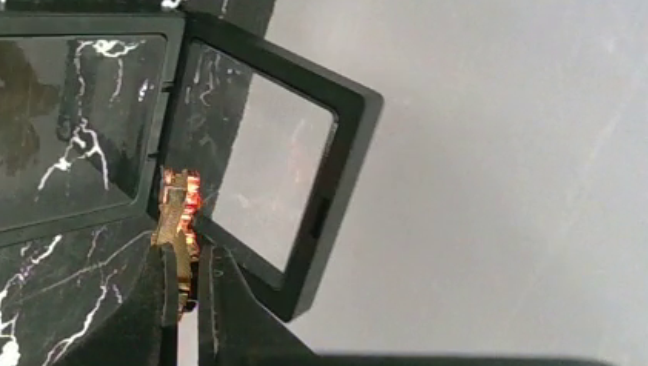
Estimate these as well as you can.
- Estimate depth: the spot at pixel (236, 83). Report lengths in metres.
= 0.230
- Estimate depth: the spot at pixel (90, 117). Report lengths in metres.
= 0.182
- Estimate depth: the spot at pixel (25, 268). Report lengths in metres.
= 0.200
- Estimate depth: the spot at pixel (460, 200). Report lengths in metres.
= 0.234
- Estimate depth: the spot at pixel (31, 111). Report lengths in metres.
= 0.164
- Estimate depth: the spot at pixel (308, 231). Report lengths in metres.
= 0.179
